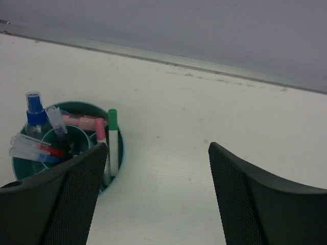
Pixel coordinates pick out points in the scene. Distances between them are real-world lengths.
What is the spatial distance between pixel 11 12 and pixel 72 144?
350 millimetres

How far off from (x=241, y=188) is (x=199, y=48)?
0.403 m

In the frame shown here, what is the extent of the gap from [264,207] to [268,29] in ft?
1.279

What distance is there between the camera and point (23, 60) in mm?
400

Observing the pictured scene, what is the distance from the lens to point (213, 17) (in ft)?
1.178

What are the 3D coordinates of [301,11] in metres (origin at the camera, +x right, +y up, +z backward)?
(0.222, 0.186, -0.326)

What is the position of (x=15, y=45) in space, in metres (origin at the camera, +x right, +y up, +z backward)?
(-0.312, 0.162, -0.406)

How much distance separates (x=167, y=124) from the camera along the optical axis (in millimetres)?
407

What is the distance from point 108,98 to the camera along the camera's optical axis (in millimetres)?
404

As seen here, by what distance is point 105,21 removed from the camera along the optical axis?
400 mm

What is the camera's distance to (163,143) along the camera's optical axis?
0.395 m

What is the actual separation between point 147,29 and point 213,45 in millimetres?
143

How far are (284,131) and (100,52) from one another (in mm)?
443

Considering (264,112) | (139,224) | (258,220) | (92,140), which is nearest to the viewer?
(258,220)

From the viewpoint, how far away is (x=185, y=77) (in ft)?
1.452

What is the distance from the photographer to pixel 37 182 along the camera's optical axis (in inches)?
3.12

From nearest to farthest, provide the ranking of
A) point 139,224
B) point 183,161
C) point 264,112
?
point 139,224
point 183,161
point 264,112

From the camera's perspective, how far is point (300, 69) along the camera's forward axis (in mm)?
468

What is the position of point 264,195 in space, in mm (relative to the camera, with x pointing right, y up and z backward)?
(37, -27, -75)

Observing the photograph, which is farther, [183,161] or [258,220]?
[183,161]

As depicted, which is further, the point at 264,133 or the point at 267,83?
the point at 267,83

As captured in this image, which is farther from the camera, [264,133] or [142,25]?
[264,133]

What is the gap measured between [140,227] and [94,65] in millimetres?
332
